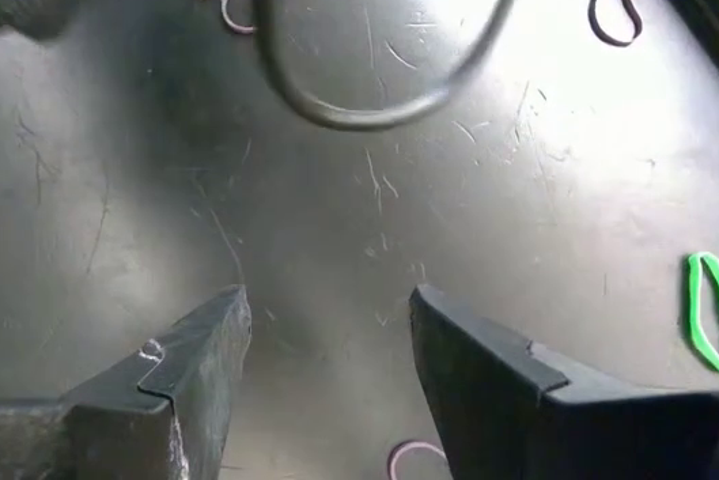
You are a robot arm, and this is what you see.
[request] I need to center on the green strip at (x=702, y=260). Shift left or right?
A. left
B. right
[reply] B
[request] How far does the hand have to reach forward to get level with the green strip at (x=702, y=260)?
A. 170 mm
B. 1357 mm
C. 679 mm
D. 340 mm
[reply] A
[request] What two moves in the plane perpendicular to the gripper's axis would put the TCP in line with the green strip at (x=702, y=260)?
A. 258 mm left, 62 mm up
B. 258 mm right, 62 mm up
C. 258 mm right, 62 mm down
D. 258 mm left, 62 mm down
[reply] C
